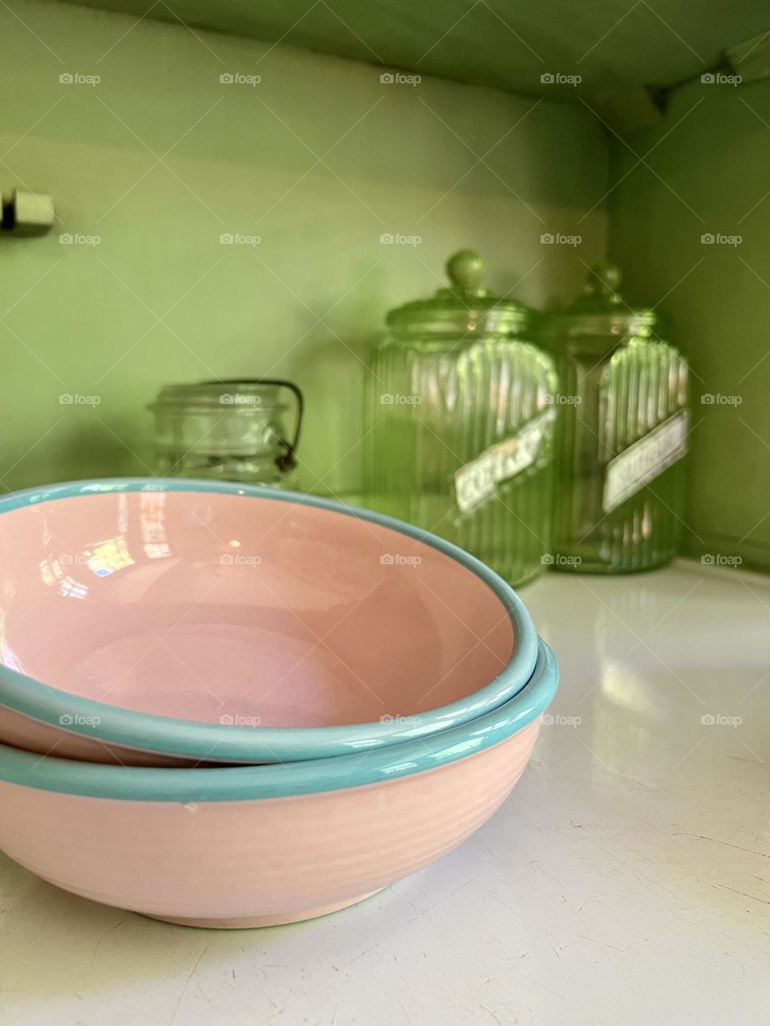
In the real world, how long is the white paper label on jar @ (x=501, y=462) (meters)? ~0.085 m
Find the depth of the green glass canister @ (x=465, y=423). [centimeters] ~76.1 cm
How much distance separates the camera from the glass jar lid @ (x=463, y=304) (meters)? ~0.761 m
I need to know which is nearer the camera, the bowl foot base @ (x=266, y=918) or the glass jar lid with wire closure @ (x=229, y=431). The bowl foot base
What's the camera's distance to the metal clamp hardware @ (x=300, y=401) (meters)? ~0.753 m
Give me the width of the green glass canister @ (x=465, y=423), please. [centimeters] ~12.4 cm
